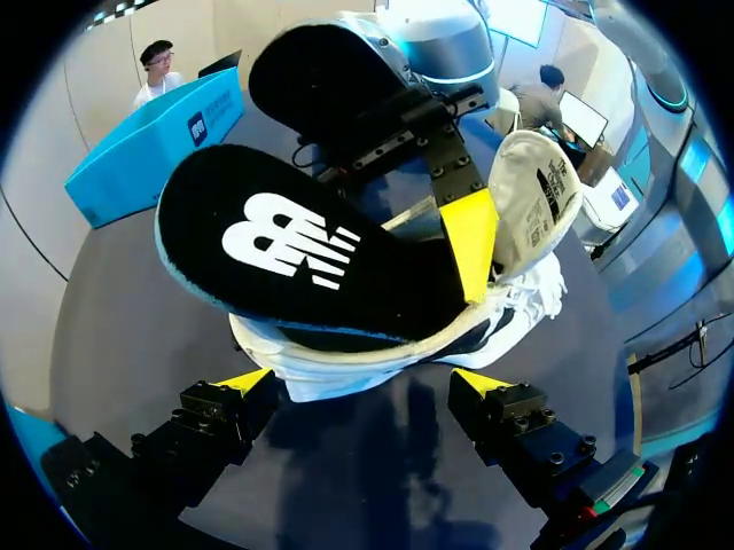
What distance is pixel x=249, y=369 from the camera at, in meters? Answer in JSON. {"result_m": 0.178}
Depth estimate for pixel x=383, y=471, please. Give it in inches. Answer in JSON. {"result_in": 5.7}
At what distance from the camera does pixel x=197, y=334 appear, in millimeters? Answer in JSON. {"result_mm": 188}
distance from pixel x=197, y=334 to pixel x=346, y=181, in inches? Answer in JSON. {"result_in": 7.6}
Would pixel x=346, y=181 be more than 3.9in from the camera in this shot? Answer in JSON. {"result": true}
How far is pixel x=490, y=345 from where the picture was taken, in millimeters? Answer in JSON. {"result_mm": 149}
